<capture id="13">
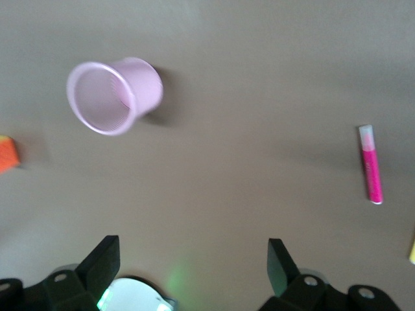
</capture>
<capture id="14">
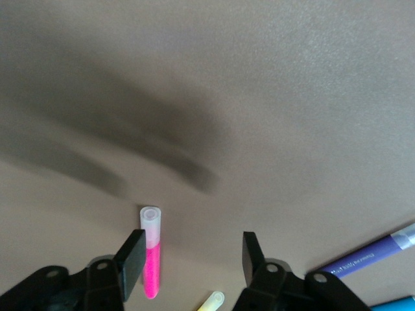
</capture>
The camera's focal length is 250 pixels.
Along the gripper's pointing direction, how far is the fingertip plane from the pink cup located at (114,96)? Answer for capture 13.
0.245 m
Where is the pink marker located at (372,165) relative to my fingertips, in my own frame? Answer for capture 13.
0.249 m to the right, 0.034 m up, 0.205 m forward
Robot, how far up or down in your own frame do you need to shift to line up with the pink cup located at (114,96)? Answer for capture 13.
0.138 m up
